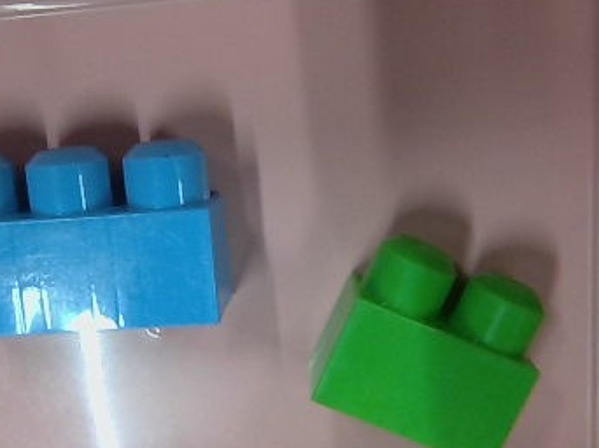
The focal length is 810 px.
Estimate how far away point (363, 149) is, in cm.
27.2
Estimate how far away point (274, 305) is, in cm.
28.7
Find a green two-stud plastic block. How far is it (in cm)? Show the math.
Location: (422, 361)
Edge pixels: (397, 433), (459, 288)
Size in the image = √((459 − 397)² + (433 − 288)²) = 158 px
Actual size ≈ 5.4 cm
Distance from the camera = focal length × actual size / size in the image = 810 × 5.4 / 158 = 27.7 cm
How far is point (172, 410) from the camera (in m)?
0.30
